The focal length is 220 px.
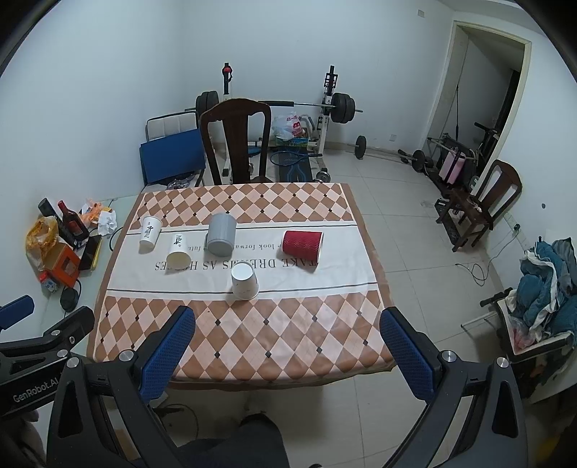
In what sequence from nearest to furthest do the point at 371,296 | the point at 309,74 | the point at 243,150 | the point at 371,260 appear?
1. the point at 371,296
2. the point at 371,260
3. the point at 243,150
4. the point at 309,74

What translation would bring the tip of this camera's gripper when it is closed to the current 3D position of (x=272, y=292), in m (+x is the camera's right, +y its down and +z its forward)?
(-0.041, 0.091, 0.458)

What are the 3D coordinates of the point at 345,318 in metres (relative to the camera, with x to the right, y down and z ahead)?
(0.153, 0.194, 0.548)

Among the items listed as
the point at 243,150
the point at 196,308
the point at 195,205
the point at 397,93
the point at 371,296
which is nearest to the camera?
the point at 196,308

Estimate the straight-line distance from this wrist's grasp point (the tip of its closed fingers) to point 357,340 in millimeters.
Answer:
471

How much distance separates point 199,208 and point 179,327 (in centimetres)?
74.6

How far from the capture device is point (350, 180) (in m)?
2.23

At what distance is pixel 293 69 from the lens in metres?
1.79

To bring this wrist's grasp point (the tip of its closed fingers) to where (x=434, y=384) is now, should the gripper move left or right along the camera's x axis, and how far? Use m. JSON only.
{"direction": "right", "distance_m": 0.056}

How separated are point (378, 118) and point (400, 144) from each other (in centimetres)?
56.2

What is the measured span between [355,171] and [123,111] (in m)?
2.30

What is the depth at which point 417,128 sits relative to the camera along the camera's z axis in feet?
7.84

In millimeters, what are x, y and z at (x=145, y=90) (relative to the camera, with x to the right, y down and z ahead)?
(-1007, -1102, 1051)

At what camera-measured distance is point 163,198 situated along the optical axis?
2.635ft

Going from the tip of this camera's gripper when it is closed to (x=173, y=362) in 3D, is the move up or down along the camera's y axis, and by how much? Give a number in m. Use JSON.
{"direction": "down", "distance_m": 0.020}

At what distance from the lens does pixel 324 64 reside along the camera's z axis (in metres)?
1.75

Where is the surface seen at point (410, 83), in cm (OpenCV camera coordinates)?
(151.0, -198.0, 186.2)

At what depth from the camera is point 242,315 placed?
54.2 centimetres

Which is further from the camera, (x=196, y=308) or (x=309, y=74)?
(x=309, y=74)

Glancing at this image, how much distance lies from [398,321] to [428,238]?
2118 mm

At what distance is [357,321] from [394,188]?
7.000 ft

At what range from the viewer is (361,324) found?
1.769 ft

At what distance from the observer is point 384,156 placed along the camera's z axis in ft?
8.84

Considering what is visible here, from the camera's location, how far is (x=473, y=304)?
134.8cm

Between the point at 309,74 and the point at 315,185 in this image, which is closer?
the point at 315,185

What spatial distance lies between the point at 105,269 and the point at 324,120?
230.1cm

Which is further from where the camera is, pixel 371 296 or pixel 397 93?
pixel 397 93
